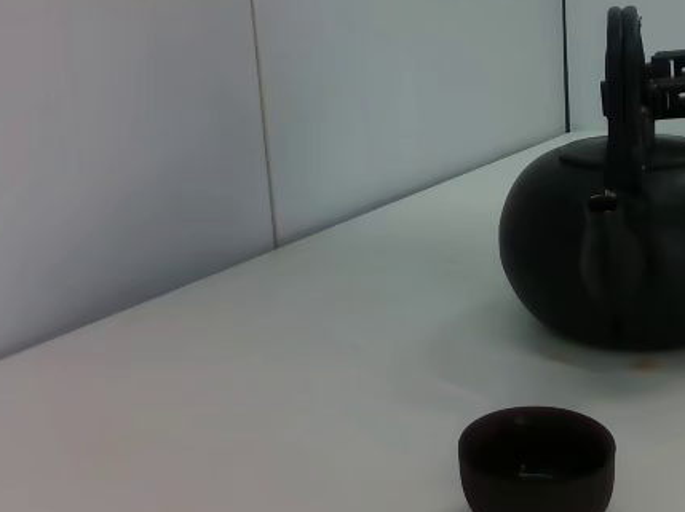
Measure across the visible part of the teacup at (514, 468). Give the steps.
Real size ≈ 4.9 cm
Endpoints: (460, 468), (613, 468)
Apparent size = 613 - 460 = 153 px
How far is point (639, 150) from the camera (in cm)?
43.0
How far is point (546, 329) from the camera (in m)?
0.49
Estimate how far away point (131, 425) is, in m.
0.42
